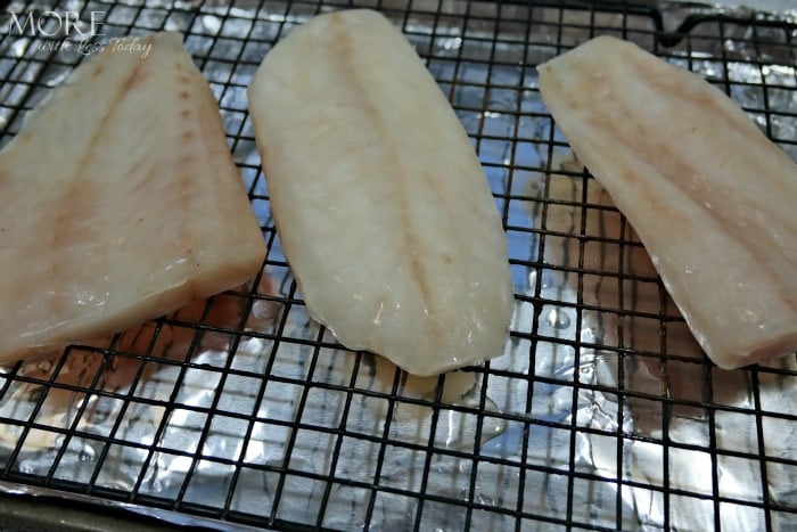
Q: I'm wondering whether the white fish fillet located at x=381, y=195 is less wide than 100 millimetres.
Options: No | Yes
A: Yes
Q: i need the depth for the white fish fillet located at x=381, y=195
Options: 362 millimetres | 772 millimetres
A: 362 millimetres
